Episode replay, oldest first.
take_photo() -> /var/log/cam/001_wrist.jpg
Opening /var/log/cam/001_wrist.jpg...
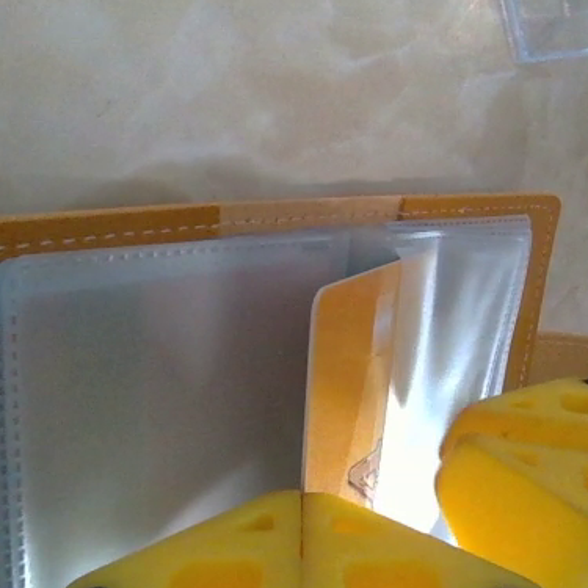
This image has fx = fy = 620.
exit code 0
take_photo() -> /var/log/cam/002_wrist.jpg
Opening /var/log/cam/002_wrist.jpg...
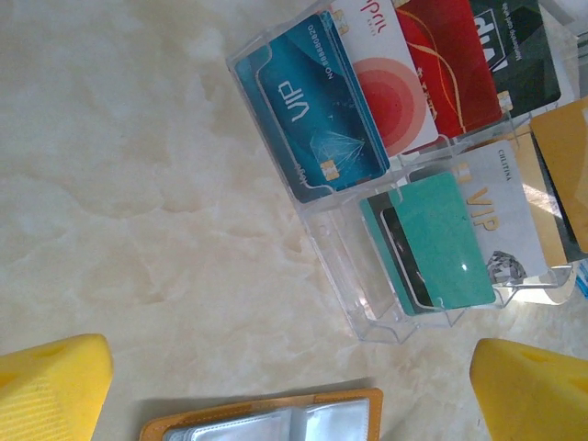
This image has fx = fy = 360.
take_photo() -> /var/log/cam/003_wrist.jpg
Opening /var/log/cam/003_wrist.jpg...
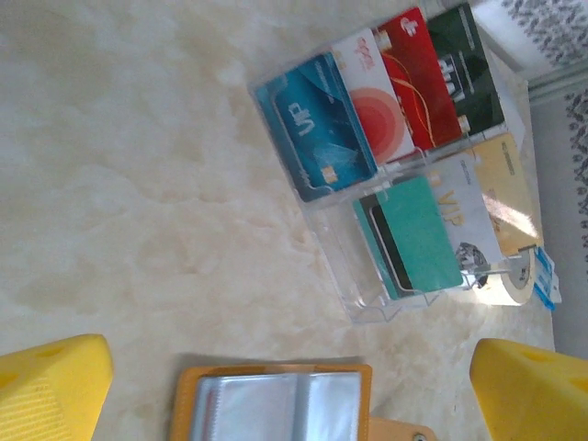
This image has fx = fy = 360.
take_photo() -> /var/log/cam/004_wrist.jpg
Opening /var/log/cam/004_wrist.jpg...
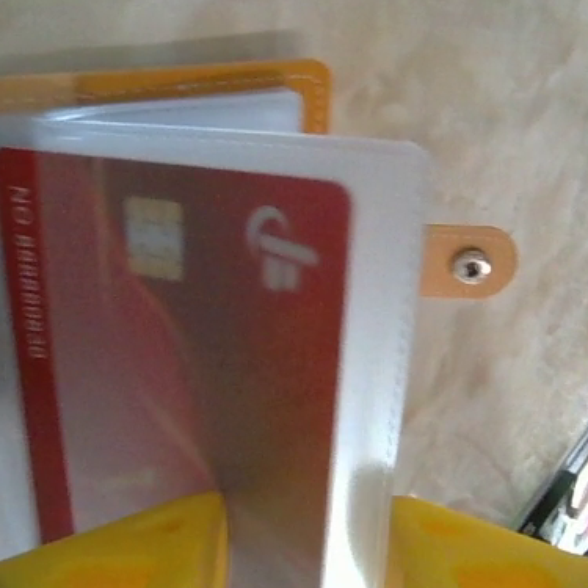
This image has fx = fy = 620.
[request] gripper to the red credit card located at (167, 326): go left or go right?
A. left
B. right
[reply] A
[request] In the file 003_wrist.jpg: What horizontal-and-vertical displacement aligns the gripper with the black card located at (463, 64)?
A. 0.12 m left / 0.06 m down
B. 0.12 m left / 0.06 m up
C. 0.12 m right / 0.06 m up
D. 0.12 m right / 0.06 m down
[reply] C
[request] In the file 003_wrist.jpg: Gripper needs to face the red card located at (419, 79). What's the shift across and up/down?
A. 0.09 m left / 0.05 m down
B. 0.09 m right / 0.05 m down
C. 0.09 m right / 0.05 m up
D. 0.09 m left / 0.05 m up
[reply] C
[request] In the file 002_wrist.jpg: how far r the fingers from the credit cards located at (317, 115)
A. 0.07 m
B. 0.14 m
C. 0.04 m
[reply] B
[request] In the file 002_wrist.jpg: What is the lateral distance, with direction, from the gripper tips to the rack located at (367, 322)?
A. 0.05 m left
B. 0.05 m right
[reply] B
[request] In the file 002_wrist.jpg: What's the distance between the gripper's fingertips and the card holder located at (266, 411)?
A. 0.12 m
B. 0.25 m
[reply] A
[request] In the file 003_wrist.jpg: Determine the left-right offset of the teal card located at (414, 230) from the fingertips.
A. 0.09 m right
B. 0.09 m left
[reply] A
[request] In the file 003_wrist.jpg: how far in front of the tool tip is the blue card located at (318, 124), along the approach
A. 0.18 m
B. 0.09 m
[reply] A
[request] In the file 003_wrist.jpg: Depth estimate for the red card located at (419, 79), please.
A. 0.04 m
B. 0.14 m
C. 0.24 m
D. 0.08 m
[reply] C
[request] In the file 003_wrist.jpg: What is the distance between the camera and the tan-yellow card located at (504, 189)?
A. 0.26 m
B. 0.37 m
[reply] A
